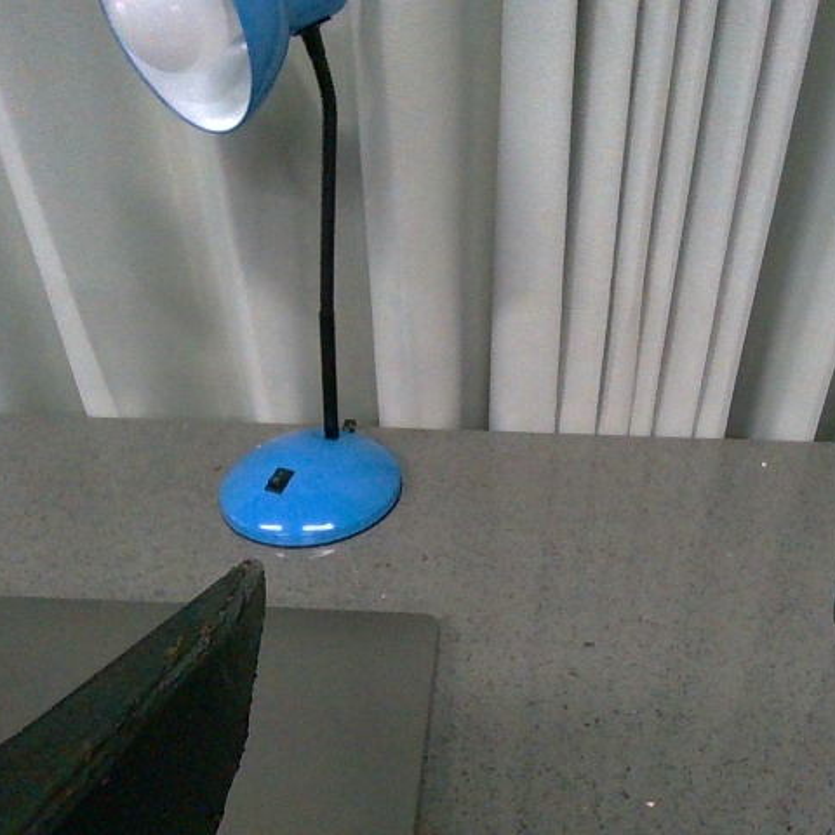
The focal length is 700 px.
[request] am i left of the thin black stem at pixel (312, 35)
Return a boolean.
[reply] False
[request] wrist cam: the thin black stem at pixel (312, 35) above or below the jaws' center line, how far
[reply] Up by 66 mm.
[request] How far in front of the end effector tip, along its axis, is the thin black stem at pixel (312, 35)?
[reply] 403 mm.
